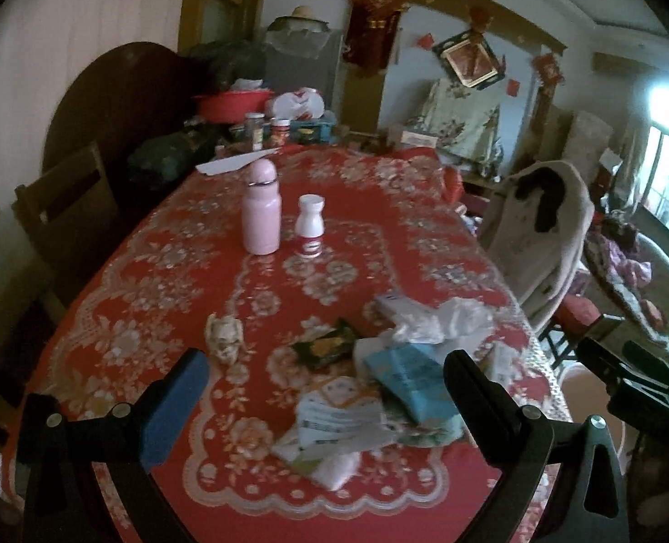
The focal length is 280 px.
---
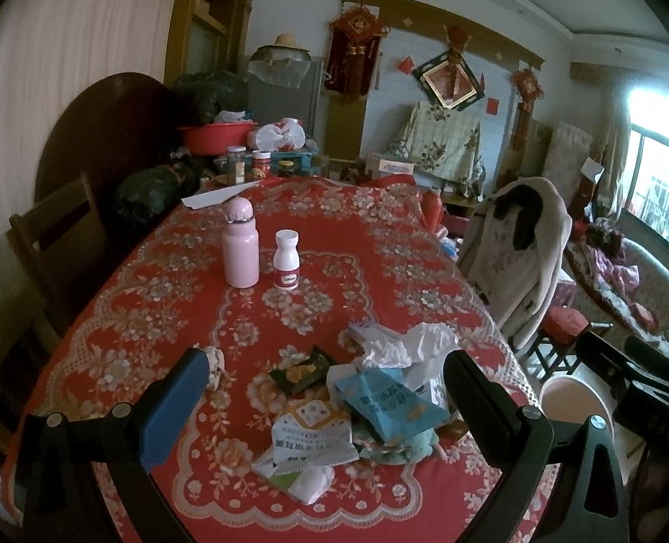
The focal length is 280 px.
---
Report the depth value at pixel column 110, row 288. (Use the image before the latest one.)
370 millimeters
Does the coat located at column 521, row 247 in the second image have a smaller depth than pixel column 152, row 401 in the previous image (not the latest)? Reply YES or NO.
NO
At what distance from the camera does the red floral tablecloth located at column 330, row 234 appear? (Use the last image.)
764 millimeters
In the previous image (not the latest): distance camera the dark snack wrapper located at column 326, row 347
330 millimeters
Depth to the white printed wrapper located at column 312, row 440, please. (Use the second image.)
248 millimeters
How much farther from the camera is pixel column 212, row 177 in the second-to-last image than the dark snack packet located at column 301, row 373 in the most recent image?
437 millimeters
